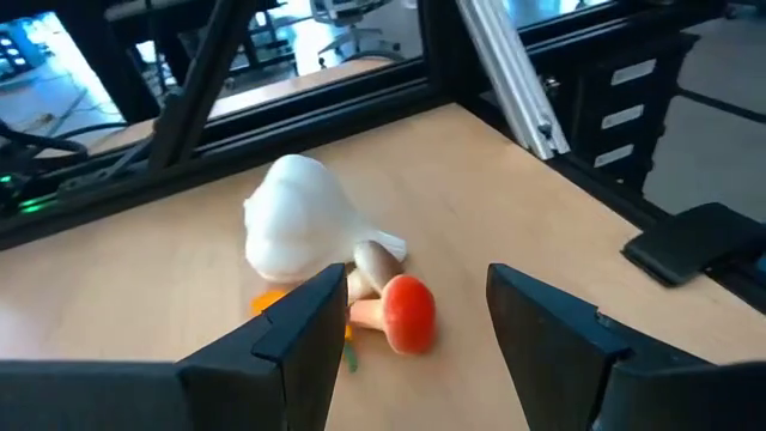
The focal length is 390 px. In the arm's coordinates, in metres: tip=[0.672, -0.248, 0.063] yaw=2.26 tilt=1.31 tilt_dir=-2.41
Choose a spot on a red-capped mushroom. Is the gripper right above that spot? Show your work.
Red-capped mushroom: at (401, 314)
Spot straight below the gripper: (441, 386)
Gap right in the picture: about -0.010 m
Gap up in the picture: about 0.017 m
Picture right, in the arm's axes = (cos(yaw), sin(yaw)) = (cos(2.26), sin(2.26)) = (-0.636, 0.772)
Picture up, in the arm's axes = (-sin(yaw), cos(yaw)) = (-0.772, -0.636)
Move = gap right * picture right + gap up * picture up = -0.010 * (-0.636, 0.772) + 0.017 * (-0.772, -0.636) = (-0.007, -0.019) m
New position = tip + move = (0.672, -0.248) + (-0.007, -0.019) = (0.665, -0.267) m
Distance to move = sqrt((-0.007)^2 + (-0.019)^2) = 0.02025 m
Lined up (within 0.02 m)? 0.02025 >= 0.02, so no
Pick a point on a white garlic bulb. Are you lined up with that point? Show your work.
White garlic bulb: at (299, 222)
Spot straight below the gripper: (441, 386)
Gap right in the picture: about -0.049 m
Gap up in the picture: about 0.057 m
Picture right, in the arm's axes = (cos(yaw), sin(yaw)) = (cos(2.26), sin(2.26)) = (-0.636, 0.772)
Picture up, in the arm's axes = (-sin(yaw), cos(yaw)) = (-0.772, -0.636)
Move = gap right * picture right + gap up * picture up = -0.049 * (-0.636, 0.772) + 0.057 * (-0.772, -0.636) = (-0.013, -0.074) m
New position = tip + move = (0.672, -0.248) + (-0.013, -0.074) = (0.659, -0.322) m
Distance to move = sqrt((-0.013)^2 + (-0.074)^2) = 0.075 m
Lined up (within 0.02 m)? 0.075 >= 0.02, so no
